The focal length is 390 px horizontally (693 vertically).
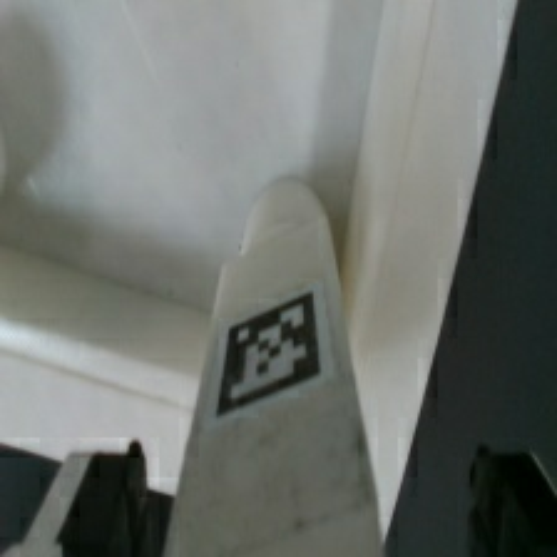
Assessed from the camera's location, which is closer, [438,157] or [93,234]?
[438,157]

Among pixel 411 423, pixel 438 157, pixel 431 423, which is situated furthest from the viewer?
pixel 431 423

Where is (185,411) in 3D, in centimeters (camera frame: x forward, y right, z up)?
(12.7, -3.1, -2.5)

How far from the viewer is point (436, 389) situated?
0.158 meters

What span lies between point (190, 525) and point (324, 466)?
0.022 m

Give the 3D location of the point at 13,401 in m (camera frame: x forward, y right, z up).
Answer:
(0.126, -0.086, -0.023)

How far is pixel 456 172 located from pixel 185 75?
8.4 cm

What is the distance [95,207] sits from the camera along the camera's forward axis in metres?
0.137

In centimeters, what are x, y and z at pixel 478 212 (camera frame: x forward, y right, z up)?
(14.1, 7.0, 1.2)

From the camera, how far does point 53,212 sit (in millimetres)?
138

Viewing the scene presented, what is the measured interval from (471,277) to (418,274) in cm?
4.3

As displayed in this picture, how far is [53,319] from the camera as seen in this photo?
4.88 inches

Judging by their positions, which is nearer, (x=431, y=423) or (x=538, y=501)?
(x=538, y=501)

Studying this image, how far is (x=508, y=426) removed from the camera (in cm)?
16.2

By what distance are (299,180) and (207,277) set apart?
0.039 metres

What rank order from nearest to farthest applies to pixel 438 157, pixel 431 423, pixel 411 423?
pixel 438 157 → pixel 411 423 → pixel 431 423

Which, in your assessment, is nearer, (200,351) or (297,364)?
(297,364)

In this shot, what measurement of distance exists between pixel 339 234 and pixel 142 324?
0.229 feet

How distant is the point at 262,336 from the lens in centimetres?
8.7

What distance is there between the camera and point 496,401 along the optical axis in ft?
0.522

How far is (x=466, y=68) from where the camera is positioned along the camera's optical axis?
0.102 meters

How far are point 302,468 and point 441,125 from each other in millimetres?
71

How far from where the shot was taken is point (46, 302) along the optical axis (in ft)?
0.420
